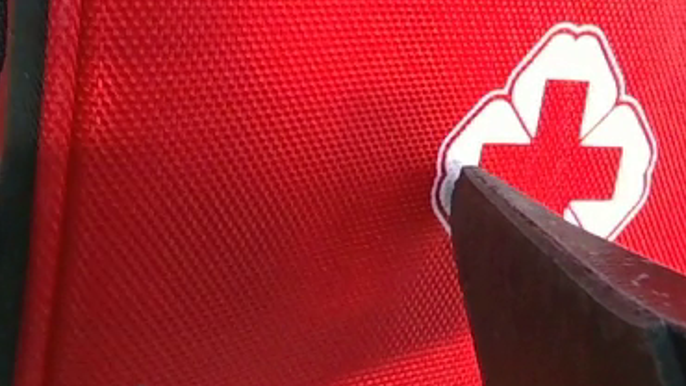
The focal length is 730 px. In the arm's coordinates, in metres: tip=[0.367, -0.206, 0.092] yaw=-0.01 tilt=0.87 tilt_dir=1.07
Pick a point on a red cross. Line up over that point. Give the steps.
Red cross: pixel (551, 143)
Going straight down, the gripper lands at: (250, 178)
Offset right in the image ~ 0.065 m
Offset up in the image ~ 0.006 m
Image right, in the arm's axes = (cos(yaw), sin(yaw)) = (cos(-0.01), sin(-0.01)) = (1.000, -0.010)
Image up, in the arm's axes = (-sin(yaw), cos(yaw)) = (0.010, 1.000)
Move = offset right * image right + offset up * image up = 0.065 * (1.000, -0.010) + 0.006 * (0.010, 1.000) = (0.065, 0.005) m
New position = tip + move = (0.367, -0.206) + (0.065, 0.005) = (0.432, -0.201) m
Distance to move = sqrt(0.065**2 + 0.005**2) = 0.065 m
Lined up to begin with (within 0.02 m)? 0.065 >= 0.02, so no
